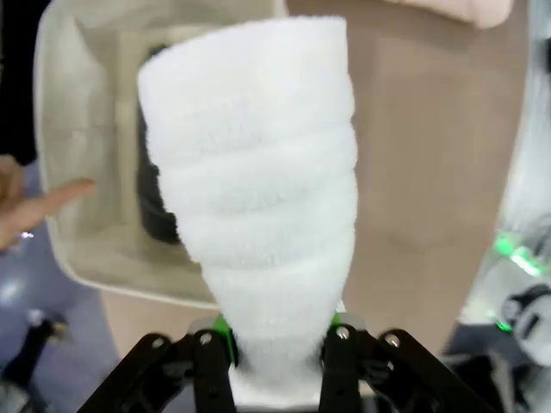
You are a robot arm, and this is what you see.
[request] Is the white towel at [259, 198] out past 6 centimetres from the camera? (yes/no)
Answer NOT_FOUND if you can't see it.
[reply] Yes.
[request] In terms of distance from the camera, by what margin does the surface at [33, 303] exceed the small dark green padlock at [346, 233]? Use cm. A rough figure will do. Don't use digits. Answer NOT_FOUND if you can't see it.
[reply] NOT_FOUND
